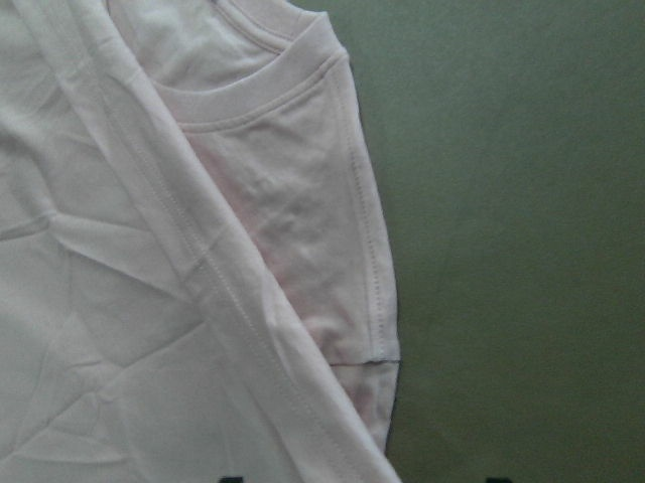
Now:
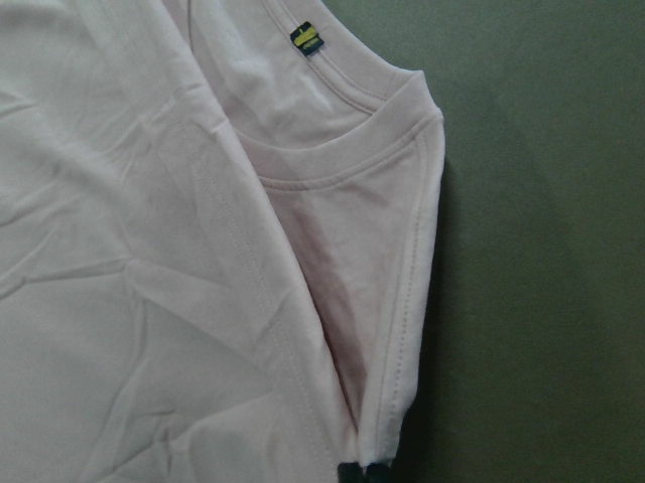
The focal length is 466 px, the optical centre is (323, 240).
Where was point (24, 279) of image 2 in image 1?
out of view
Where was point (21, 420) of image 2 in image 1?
out of view
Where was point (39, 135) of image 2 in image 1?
out of view
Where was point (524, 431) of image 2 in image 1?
out of view
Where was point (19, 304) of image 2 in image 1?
out of view
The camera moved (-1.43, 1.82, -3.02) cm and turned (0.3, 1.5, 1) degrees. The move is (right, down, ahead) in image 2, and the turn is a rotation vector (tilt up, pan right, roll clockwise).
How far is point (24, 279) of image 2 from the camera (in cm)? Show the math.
Match in image 1: out of view, so can't triangulate
Depth ≈ 28.1 cm
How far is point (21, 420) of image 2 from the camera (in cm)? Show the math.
Match in image 1: out of view, so can't triangulate
Depth ≈ 27.2 cm
